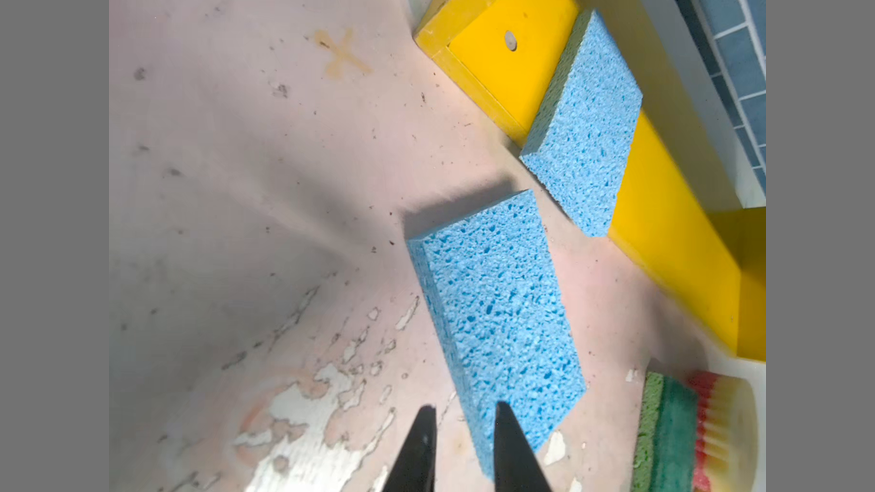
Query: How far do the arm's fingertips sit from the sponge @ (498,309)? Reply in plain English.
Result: The gap is 5 cm.
